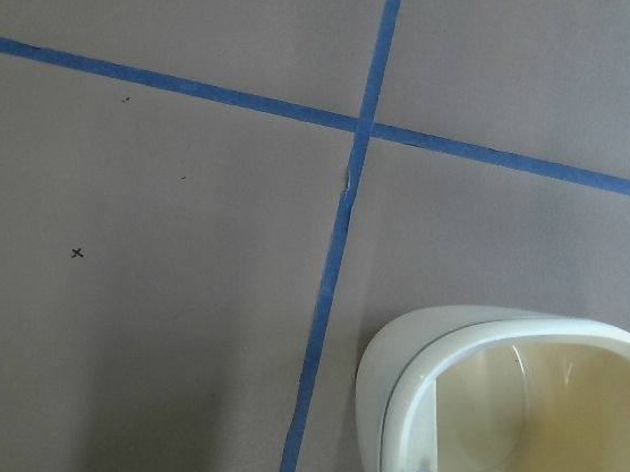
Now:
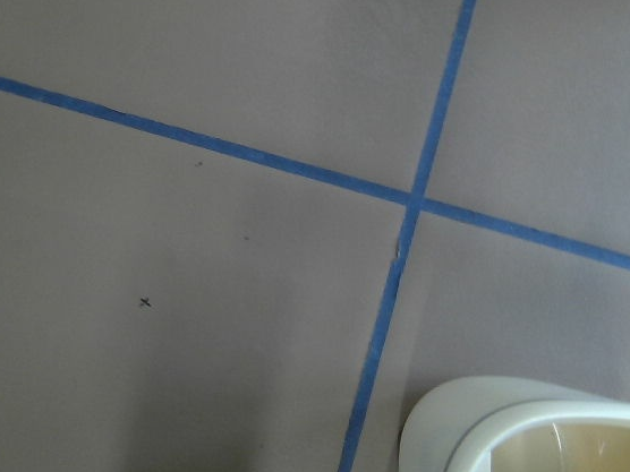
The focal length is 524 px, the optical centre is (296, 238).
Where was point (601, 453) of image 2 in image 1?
[565, 377]
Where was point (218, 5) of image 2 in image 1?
out of view
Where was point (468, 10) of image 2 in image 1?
out of view
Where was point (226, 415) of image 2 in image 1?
[174, 366]
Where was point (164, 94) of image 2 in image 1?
[82, 23]
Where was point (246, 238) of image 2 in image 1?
[183, 177]
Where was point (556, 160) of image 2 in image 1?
[514, 73]
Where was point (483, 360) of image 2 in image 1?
[441, 291]
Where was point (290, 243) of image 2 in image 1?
[231, 180]
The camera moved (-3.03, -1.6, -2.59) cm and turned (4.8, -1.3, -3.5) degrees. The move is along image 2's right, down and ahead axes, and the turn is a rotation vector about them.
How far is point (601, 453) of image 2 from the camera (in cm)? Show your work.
Match in image 1: (565, 377)
Lens distortion: small
Corrected for the turn = (565, 377) rotated by (-4.8, 1.3, 3.5) degrees = (577, 445)
Shift in x = 577 − 601 = -24 px
Pixels from centre = 577 − 296 = 281 px
Depth = (focal length × move right − pixels from centre × move ahead) / shift = (524 × (-3.03) − 281 × (-2.59)) / (-24) = (-1587.72 − (-727.79)) / (-24) = -859.93 / (-24) = 35.8 cm
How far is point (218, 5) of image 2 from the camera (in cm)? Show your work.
Match in image 1: out of view, so can't triangulate
Depth ≈ 41.9 cm
